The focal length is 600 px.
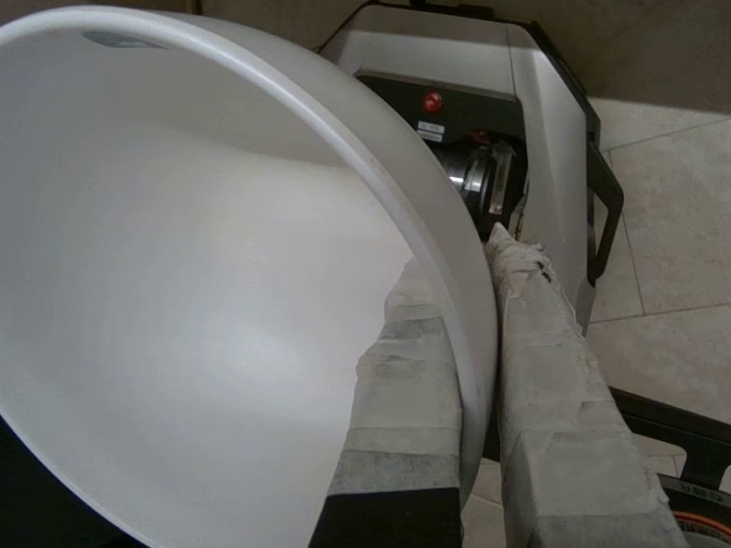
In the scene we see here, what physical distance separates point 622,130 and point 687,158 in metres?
0.117

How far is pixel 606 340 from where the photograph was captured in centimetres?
113.3

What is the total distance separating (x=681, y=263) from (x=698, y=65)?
0.336 m

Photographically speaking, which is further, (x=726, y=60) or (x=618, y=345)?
(x=618, y=345)

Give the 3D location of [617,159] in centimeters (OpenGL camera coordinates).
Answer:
(43.8, 20.1, -99.9)

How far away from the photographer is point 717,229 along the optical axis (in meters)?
0.970

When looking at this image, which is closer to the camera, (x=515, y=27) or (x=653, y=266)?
(x=515, y=27)

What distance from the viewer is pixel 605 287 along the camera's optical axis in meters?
1.094

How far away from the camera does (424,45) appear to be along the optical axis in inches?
32.38

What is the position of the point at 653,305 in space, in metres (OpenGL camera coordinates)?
(0.542, -0.060, -1.068)

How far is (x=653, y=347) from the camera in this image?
1.099m

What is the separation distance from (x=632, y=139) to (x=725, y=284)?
1.017 feet

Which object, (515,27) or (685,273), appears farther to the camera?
(685,273)

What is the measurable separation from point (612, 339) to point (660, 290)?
140 mm

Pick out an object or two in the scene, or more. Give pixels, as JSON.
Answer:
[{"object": "small round white ceramic dish", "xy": [183, 307]}]

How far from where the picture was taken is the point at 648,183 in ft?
3.259

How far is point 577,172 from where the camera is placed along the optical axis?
0.777m

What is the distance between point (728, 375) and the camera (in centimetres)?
105.5
